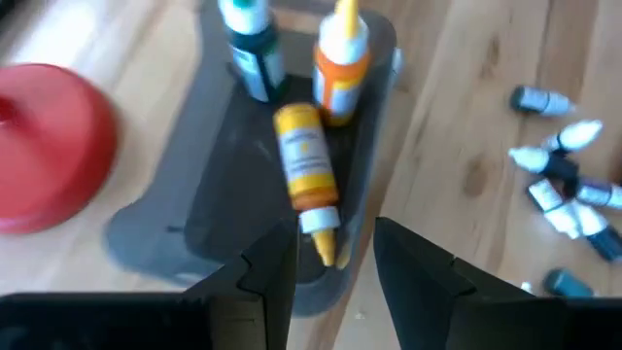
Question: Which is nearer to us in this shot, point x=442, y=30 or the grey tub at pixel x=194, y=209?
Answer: the grey tub at pixel x=194, y=209

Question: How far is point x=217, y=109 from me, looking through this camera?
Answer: ~11.2 inches

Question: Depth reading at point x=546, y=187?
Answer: ~9.4 inches

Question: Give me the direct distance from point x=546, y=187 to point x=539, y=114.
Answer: ~2.9 inches

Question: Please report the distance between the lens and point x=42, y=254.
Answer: ~9.9 inches

